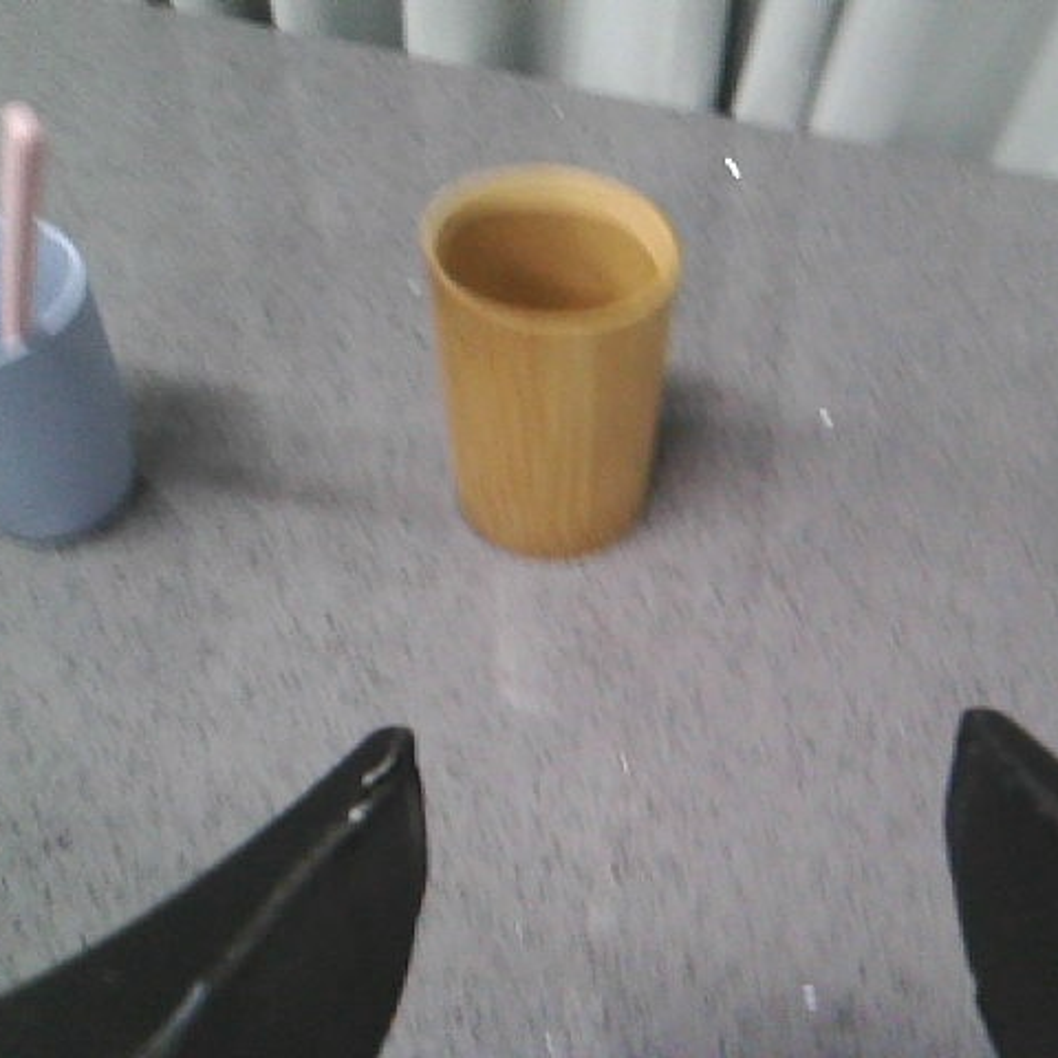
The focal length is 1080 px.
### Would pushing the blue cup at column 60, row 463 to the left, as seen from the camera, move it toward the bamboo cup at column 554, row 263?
No.

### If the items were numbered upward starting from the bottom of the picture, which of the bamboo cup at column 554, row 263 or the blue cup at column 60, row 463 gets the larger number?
The bamboo cup.

